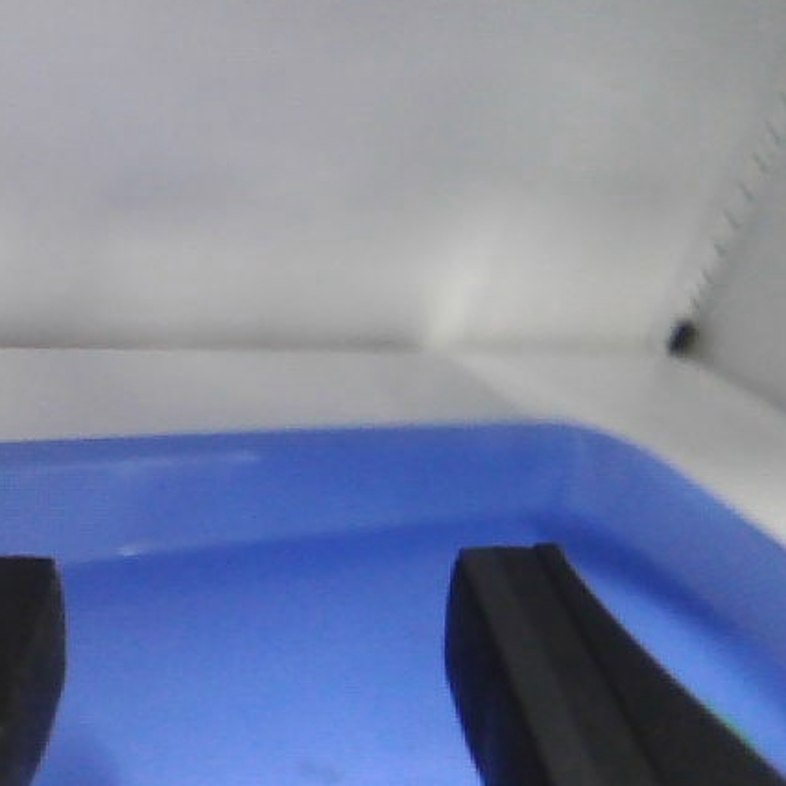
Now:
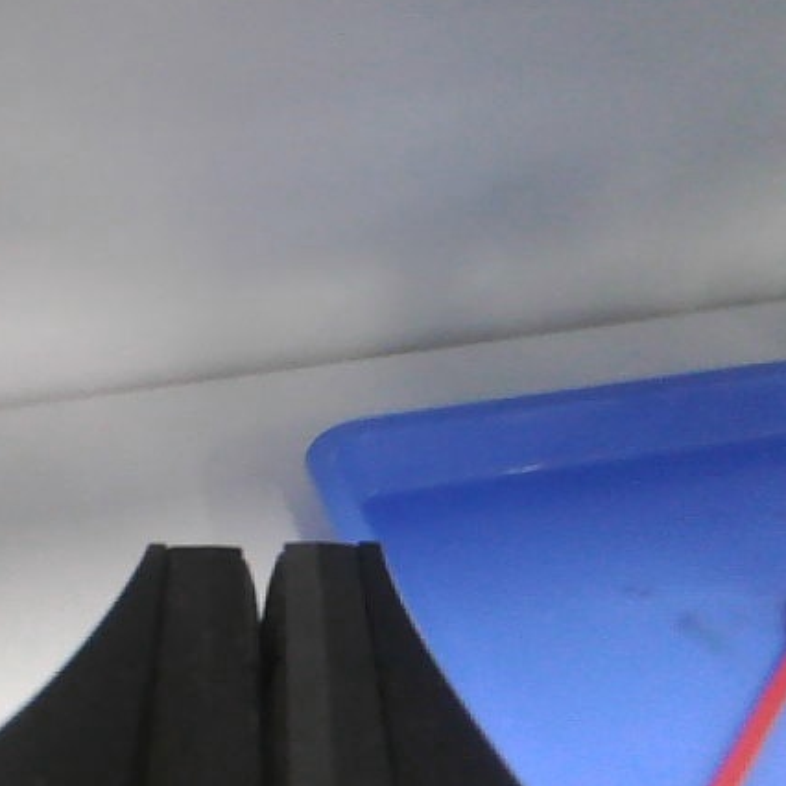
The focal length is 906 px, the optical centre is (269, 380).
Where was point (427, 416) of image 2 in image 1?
[16, 455]
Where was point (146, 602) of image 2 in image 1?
on the gripper
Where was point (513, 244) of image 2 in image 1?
[171, 225]
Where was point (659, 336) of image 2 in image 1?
[326, 371]
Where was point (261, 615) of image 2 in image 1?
on the gripper
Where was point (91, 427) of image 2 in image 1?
out of view
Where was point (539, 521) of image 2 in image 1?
[172, 640]
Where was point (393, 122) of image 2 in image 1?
[25, 5]
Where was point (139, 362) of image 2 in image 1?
out of view
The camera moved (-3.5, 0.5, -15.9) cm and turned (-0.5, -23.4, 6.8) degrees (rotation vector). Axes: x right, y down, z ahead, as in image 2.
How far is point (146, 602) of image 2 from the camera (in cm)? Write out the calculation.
Match in image 1: it moves with the camera, so can't triangulate
Depth ≈ 9.8 cm
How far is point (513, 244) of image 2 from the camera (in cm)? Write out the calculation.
Match in image 1: (171, 225)
Lens distortion: small
With the camera's turn undone = (171, 225) rotated by (0.5, 23.4, -6.8) degrees = (530, 201)
Shift in y = 201 - 244 = -43 px
Pixels from centre = 201 - 380 = -179 px
Depth = (focal length · move down - pixels from centre · move ahead) / shift = (906 · 0.5 - (-179) · (-15.9)) / (-43) = (453 - 2846.1) / (-43) = -2393.1 / (-43) = 55.7 cm
